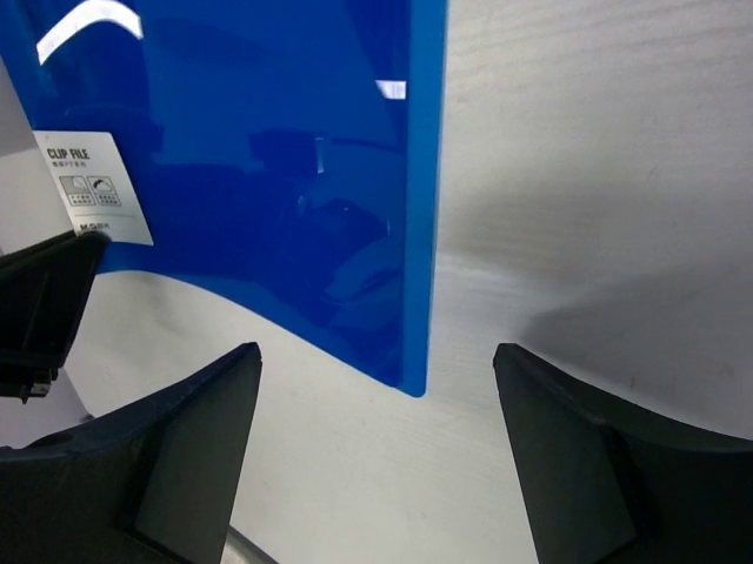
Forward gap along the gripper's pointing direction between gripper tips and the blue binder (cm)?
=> 9.0
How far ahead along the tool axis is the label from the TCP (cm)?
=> 15.0
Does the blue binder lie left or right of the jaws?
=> left
